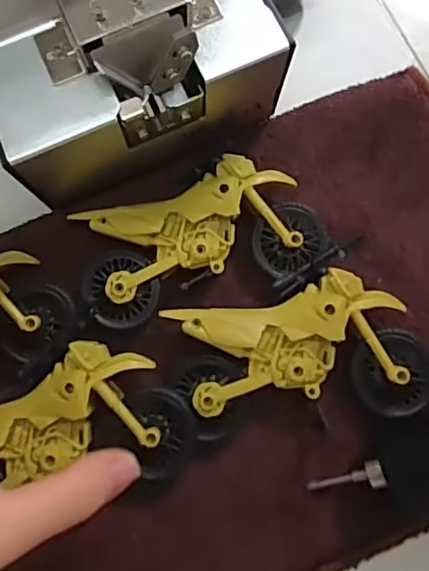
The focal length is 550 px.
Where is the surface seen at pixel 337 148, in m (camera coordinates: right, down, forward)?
(0.064, -0.072, 0.284)

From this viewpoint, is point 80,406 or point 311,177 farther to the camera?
point 311,177

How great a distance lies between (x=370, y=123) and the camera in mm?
281

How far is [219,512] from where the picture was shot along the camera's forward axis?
271 millimetres

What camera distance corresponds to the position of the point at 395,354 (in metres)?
0.270

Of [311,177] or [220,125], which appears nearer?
[220,125]

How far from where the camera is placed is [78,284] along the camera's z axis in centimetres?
26.6

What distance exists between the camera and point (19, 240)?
0.275 m

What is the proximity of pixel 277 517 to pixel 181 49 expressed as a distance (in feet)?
0.677

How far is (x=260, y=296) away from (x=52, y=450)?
115 millimetres

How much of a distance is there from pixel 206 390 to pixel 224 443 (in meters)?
0.028

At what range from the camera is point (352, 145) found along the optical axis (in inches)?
11.17

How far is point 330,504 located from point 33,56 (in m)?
0.231

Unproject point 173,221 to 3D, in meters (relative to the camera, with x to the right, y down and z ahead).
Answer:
(-0.020, -0.032, 0.263)

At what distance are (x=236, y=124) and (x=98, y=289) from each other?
104 millimetres

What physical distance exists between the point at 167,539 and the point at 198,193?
0.152 m

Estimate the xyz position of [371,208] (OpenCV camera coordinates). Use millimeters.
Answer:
(79, -41, 284)

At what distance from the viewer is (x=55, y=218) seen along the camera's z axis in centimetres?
27.5

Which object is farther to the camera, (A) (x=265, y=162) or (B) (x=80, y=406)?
(A) (x=265, y=162)

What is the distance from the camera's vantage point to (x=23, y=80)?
0.685ft

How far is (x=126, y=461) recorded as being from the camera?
0.228m
